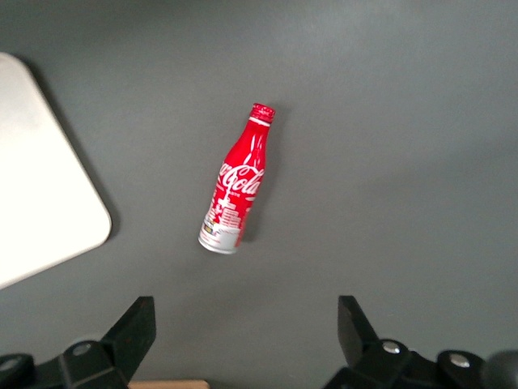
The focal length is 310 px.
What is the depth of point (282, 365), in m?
0.48
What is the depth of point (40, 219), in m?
0.43
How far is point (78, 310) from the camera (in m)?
0.46
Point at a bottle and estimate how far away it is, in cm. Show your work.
Pixel: (235, 182)
Opposite edges: (213, 251), (266, 105)
Size in pixels = sqrt((266 - 213)^2 + (251 - 105)^2) = 155 px
Real size: about 18.6 cm
Distance = focal length * real size / size in pixels = 310 * 18.6 / 155 = 37.2 cm
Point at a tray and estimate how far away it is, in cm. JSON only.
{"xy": [40, 186], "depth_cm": 42.0}
